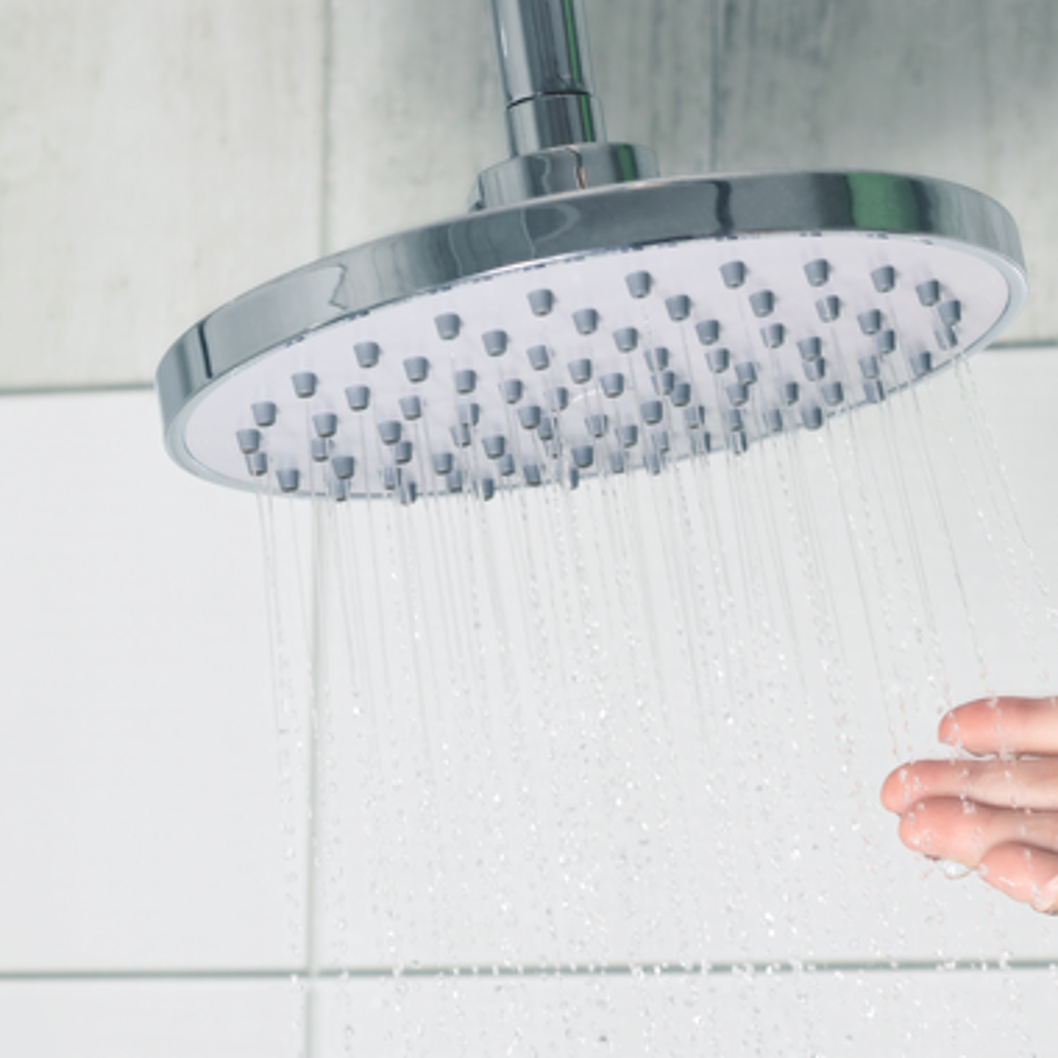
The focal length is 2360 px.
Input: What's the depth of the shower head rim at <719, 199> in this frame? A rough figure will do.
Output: Approx. 53cm
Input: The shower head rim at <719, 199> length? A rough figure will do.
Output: Approx. 19cm
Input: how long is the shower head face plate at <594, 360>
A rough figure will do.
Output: Approx. 21cm
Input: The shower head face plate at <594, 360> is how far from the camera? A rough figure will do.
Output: Approx. 58cm
